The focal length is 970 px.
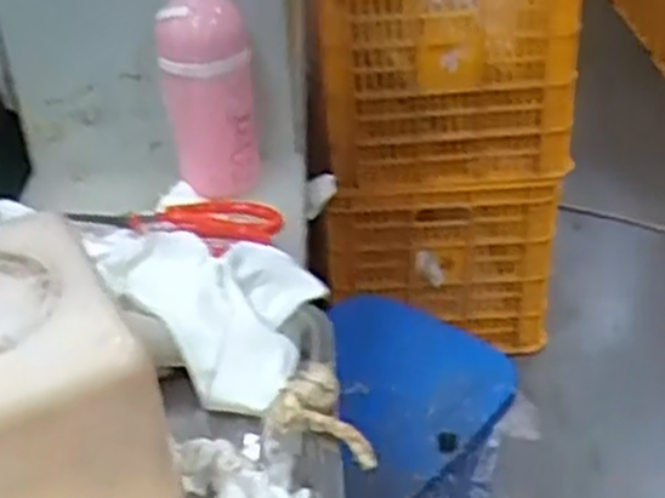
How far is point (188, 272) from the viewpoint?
0.681m

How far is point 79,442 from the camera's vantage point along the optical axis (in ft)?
1.387

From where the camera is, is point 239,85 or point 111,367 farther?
point 239,85

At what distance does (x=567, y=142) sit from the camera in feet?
5.247

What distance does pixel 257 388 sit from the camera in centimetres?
60.4

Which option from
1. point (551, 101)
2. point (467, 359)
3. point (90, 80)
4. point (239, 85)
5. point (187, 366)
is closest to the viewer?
point (187, 366)

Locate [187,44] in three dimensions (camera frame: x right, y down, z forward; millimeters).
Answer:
(-118, -166, 791)

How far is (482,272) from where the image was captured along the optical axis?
1.765 meters

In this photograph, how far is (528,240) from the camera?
173.3cm

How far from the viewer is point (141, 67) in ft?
2.813

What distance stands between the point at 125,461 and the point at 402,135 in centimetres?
122.2

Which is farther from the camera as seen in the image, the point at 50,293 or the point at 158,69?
the point at 158,69

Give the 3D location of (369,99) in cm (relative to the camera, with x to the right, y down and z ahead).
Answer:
(6.1, -24.5, 159.2)

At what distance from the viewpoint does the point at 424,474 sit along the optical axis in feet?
3.305

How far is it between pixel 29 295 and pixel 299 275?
0.852 ft

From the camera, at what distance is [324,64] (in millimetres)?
1572

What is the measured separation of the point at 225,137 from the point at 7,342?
442mm

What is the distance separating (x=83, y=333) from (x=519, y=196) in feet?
4.224

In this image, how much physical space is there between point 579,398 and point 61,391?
4.675 feet

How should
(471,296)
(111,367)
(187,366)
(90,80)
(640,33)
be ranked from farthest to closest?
(640,33) → (471,296) → (90,80) → (187,366) → (111,367)

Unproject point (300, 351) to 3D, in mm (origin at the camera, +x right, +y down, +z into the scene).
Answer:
(-22, 70, 665)

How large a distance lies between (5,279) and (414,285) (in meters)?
1.359

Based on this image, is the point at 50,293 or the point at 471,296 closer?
the point at 50,293
